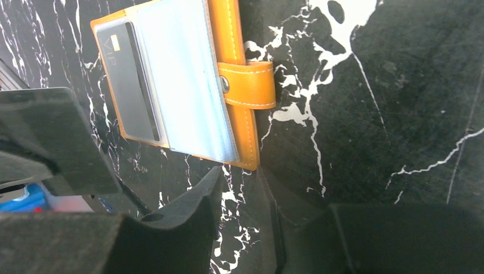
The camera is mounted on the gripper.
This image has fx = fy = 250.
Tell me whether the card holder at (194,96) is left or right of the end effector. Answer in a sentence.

Aligning the TCP with the card holder at (194,96) requires a shift to the left.

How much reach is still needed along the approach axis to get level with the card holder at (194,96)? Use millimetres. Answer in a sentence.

Projected onto the approach axis, the distance from the fingertips to the card holder at (194,96) comes to 29 mm.

